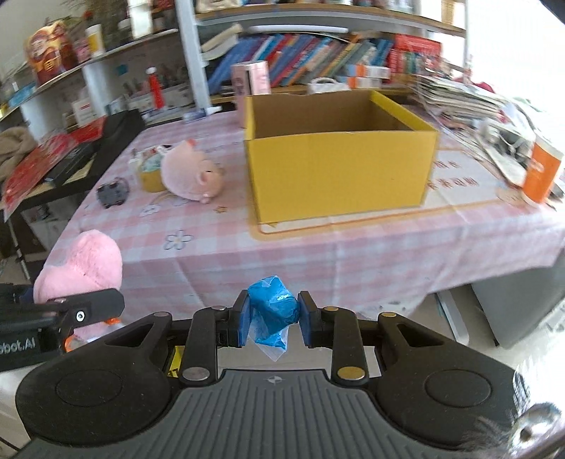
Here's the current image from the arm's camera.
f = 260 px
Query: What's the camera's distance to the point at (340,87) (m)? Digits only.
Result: 0.671
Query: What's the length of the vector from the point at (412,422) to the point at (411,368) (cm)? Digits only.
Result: 1.9
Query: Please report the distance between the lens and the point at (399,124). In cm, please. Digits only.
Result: 34.6
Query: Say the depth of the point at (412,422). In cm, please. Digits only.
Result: 3.7
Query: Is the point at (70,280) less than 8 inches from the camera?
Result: Yes.
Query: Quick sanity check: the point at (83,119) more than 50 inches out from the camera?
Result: No.
